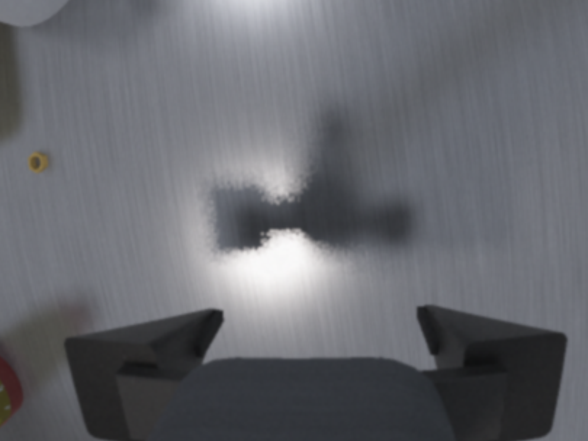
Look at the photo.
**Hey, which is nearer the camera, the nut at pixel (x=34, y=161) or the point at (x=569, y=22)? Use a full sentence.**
In the depth comparison of the nut at pixel (x=34, y=161) and the point at (x=569, y=22), the closer one is the point at (x=569, y=22).

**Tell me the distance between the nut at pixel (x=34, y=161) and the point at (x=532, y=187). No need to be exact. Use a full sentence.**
Taking depth into account, the nut at pixel (x=34, y=161) and the point at (x=532, y=187) are 0.25 m apart.

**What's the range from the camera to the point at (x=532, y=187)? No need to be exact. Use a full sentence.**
The depth of the point at (x=532, y=187) is 0.21 m.

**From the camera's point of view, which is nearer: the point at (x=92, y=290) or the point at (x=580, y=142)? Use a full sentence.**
In this photo, of the point at (x=92, y=290) and the point at (x=580, y=142), the one closer to the camera is the point at (x=580, y=142).

